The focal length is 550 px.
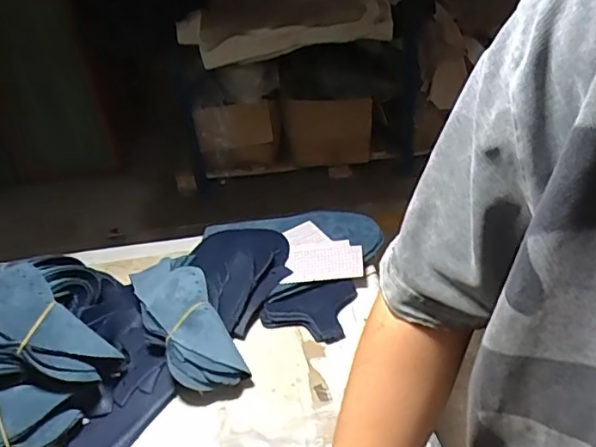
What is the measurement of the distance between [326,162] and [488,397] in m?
2.37

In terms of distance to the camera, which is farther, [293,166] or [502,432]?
[293,166]

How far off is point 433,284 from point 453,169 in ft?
0.25

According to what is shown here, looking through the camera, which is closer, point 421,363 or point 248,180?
point 421,363

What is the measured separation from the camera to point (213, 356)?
0.62 m

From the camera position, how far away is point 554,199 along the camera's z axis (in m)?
0.25

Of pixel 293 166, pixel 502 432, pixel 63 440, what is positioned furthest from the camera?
pixel 293 166

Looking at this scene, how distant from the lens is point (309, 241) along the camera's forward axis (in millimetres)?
837

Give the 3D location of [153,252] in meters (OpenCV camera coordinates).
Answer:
(-0.238, 0.047, 0.905)

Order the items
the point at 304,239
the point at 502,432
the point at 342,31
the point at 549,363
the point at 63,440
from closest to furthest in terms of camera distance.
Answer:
the point at 549,363 < the point at 502,432 < the point at 63,440 < the point at 304,239 < the point at 342,31

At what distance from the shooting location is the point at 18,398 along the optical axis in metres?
0.61

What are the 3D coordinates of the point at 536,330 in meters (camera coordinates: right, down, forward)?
(0.125, 0.056, 0.289)

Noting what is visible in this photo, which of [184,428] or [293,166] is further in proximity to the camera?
[293,166]

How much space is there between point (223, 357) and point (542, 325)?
1.326ft

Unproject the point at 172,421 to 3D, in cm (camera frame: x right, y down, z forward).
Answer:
(-14.4, 22.7, 63.1)

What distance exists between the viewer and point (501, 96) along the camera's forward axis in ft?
0.93

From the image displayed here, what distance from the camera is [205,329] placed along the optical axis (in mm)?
634

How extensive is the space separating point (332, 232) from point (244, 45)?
5.245 feet

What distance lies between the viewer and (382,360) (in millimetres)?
376

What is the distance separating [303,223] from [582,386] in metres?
0.61

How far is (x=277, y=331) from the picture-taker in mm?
729

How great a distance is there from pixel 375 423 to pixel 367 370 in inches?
1.40

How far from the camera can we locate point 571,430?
297 millimetres
